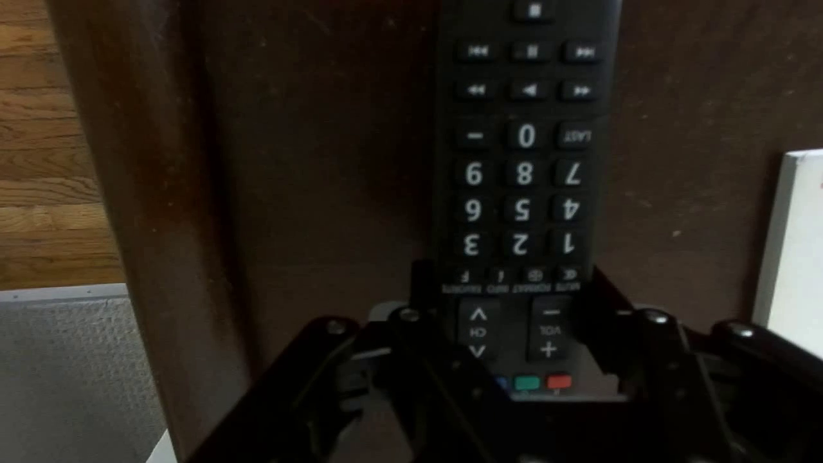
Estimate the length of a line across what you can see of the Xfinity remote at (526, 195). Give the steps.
Physical size ≈ 4.8 cm
Edges: (434, 187), (594, 201)
Size in the image = √((594 - 434)² + (201 - 187)²) = 161 px
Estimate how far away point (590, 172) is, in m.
0.14
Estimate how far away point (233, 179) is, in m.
0.19
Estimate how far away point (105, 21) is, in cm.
14.7
